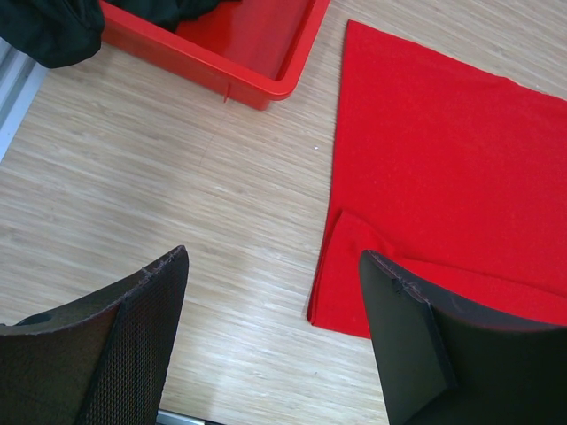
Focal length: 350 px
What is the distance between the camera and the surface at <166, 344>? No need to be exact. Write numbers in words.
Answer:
Twelve centimetres
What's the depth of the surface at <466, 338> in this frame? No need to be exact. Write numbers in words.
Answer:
Seven centimetres
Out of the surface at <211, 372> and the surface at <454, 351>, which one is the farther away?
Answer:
The surface at <211, 372>
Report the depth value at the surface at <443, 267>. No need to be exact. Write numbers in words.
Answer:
Forty centimetres
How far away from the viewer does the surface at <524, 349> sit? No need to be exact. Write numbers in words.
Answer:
Five centimetres
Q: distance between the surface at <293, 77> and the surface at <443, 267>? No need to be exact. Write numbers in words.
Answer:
Twenty-seven centimetres
